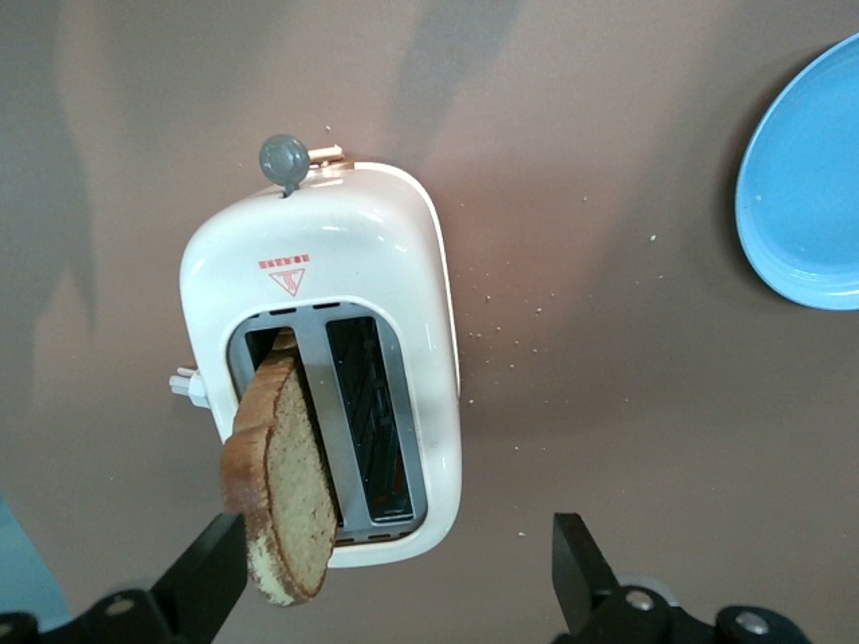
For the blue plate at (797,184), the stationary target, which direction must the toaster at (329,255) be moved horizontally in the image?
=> Right.
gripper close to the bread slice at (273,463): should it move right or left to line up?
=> Left.
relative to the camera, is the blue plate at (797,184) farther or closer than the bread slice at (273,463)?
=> Farther.
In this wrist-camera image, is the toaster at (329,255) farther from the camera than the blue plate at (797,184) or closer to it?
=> Closer.
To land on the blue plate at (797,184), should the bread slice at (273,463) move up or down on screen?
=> Up.
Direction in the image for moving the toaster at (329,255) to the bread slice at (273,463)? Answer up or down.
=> Down.
